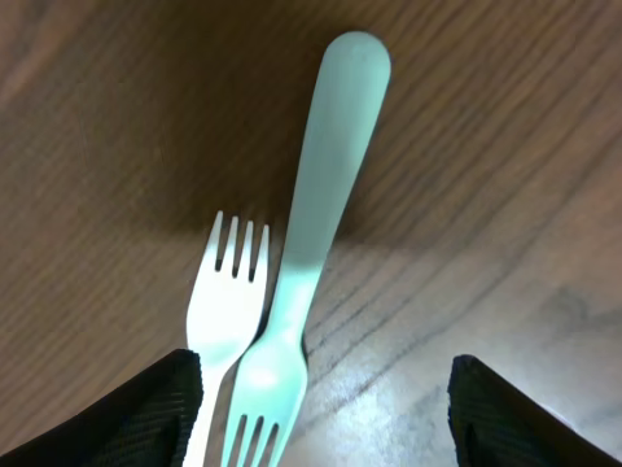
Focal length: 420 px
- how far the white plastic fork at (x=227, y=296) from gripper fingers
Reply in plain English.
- Right now, the white plastic fork at (x=227, y=296) is 2.7 inches from the gripper tips.
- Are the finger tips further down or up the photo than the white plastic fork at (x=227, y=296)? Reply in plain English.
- The finger tips are further down in the photo.
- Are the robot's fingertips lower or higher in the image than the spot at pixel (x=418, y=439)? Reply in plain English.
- In the image, the robot's fingertips appear higher than the spot at pixel (x=418, y=439).
